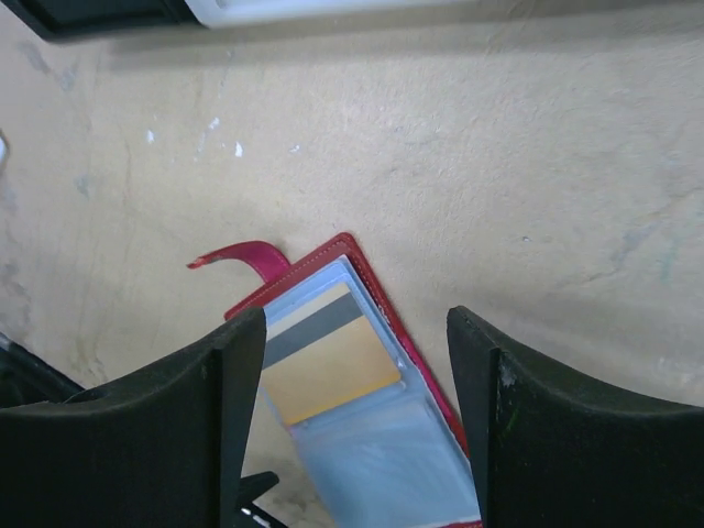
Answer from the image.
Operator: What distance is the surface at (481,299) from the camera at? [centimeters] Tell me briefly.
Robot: The depth of the surface at (481,299) is 18.6 cm.
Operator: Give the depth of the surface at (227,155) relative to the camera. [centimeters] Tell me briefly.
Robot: The range from the camera to the surface at (227,155) is 23.5 cm.
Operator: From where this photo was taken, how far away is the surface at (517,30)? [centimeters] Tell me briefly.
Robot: From the lens, the surface at (517,30) is about 15.7 cm away.
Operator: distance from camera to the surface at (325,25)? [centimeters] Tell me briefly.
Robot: Seen from the camera, the surface at (325,25) lies at a depth of 19.2 cm.
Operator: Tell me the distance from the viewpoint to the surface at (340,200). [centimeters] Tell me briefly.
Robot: The distance from the camera to the surface at (340,200) is 20.8 cm.
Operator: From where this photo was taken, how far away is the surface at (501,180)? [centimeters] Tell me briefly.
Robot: The surface at (501,180) has a depth from the camera of 17.2 cm.
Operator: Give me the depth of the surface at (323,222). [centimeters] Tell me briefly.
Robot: Measured from the camera, the surface at (323,222) is 21.5 cm away.
